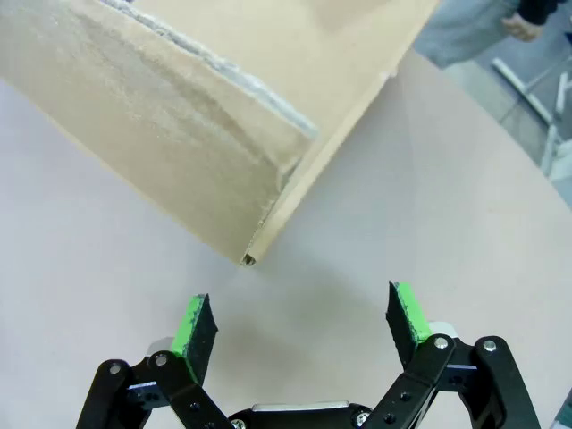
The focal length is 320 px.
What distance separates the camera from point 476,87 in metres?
1.232

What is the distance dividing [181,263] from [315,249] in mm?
103

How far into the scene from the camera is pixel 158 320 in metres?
0.229

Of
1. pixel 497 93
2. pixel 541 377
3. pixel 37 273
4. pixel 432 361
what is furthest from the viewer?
pixel 497 93

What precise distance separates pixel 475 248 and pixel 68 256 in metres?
0.362

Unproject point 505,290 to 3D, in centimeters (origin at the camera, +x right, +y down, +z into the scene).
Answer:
(22.0, 6.9, 26.9)

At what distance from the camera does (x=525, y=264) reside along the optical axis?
0.277 meters

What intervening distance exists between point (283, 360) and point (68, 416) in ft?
0.687

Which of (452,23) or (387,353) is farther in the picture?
(452,23)

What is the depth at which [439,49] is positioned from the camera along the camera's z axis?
679 mm

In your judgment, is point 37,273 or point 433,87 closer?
point 37,273

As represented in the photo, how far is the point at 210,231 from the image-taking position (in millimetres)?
225

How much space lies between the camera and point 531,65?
1.256 meters

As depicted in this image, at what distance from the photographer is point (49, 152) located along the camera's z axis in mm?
230

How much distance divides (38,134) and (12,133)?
39 millimetres

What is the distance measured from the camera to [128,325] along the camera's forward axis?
225mm

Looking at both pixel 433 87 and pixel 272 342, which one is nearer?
pixel 272 342

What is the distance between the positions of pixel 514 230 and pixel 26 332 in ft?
1.584

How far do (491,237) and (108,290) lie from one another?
34.6cm

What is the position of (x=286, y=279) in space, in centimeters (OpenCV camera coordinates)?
(0.0, 4.4, 24.6)

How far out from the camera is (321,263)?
0.822ft

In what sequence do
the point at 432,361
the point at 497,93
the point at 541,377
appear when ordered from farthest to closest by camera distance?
the point at 497,93, the point at 541,377, the point at 432,361

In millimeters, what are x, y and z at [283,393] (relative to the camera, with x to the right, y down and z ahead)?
(-2, 137, 234)
